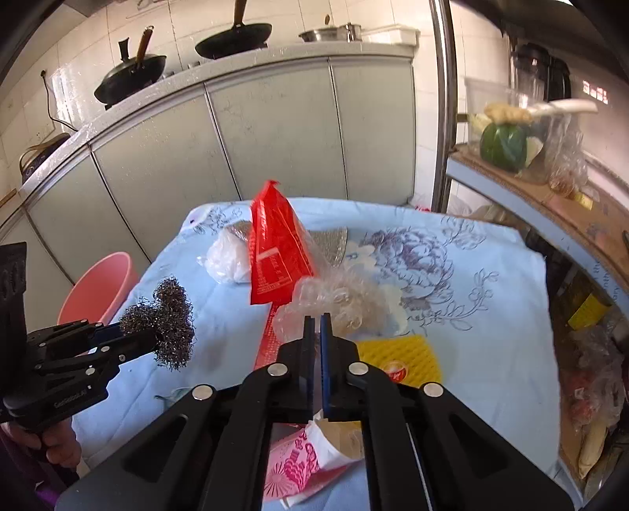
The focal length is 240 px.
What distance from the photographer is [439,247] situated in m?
0.247

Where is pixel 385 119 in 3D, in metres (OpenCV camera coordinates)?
(0.276, -0.545, 0.805)

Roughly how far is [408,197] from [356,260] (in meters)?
0.989

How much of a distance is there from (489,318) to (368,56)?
2.894ft

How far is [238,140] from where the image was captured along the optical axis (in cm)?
64.7

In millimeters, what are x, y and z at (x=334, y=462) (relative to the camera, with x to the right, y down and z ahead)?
(10, 101, 88)

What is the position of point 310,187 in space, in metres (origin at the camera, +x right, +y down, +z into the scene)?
(-0.016, -0.262, 0.857)

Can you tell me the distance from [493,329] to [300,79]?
78.6 centimetres

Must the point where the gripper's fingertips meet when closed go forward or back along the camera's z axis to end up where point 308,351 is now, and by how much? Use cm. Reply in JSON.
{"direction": "back", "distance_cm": 3.9}

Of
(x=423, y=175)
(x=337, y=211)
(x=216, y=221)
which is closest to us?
(x=337, y=211)

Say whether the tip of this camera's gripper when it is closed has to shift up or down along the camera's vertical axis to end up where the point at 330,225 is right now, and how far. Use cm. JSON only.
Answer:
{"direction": "up", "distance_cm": 7.9}

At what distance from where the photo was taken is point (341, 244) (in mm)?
287

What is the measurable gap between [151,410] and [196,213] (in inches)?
13.45

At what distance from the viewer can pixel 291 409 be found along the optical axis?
6.3cm

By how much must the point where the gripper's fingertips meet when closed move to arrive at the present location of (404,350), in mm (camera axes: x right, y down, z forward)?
(60, 26, 19)

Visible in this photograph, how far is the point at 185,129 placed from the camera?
1.814 feet

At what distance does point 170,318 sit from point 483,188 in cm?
48.1

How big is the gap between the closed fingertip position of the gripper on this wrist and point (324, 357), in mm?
43

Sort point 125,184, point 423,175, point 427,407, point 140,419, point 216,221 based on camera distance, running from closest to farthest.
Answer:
point 427,407 → point 140,419 → point 216,221 → point 125,184 → point 423,175

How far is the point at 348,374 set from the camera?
0.244ft

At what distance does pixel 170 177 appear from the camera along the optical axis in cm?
61.2

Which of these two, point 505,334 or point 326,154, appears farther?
point 326,154

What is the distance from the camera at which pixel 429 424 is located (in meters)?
0.050

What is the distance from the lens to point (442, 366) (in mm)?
165

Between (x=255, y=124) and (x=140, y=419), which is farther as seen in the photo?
(x=255, y=124)

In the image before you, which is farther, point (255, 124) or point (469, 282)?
point (255, 124)

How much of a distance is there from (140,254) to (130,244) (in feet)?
0.181
